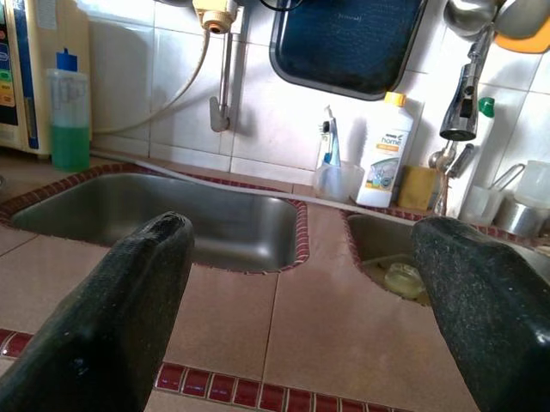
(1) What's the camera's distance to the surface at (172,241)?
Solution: Approximately 8.3 cm
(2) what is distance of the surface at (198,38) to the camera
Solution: Approximately 70.6 cm
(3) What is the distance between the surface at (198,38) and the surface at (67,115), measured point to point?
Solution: Approximately 30.1 cm
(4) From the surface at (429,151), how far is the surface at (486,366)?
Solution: Approximately 74.1 cm
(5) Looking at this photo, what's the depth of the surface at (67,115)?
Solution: Approximately 58.3 cm
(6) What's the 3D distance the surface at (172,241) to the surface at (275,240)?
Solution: Approximately 62.1 cm
